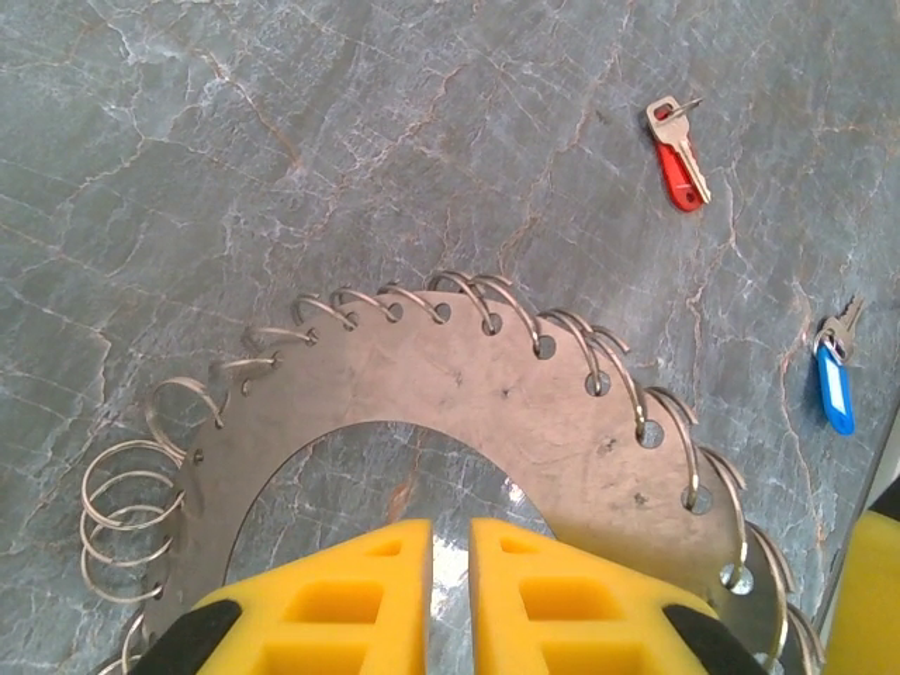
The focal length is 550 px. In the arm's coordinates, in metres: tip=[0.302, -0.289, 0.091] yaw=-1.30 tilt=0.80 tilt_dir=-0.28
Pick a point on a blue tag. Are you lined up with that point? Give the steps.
Blue tag: at (833, 373)
Spot straight below the gripper: (325, 507)
Offset right in the picture ≈ 0.254 m
Offset up in the picture ≈ 0.053 m
Picture right, in the arm's axes = (cos(yaw), sin(yaw)) = (cos(-1.30), sin(-1.30)) = (0.267, -0.964)
Picture up, in the arm's axes = (-sin(yaw), cos(yaw)) = (0.964, 0.267)
Move = offset right × picture right + offset up × picture up = 0.254 × (0.267, -0.964) + 0.053 × (0.964, 0.267) = (0.119, -0.231) m
Goal = tip + move = (0.302, -0.289) + (0.119, -0.231) = (0.421, -0.520) m
Distance to move = √(0.119² + (-0.231)²) = 0.260 m
Lined up (within 0.02 m)? 0.260 ≥ 0.02, so no
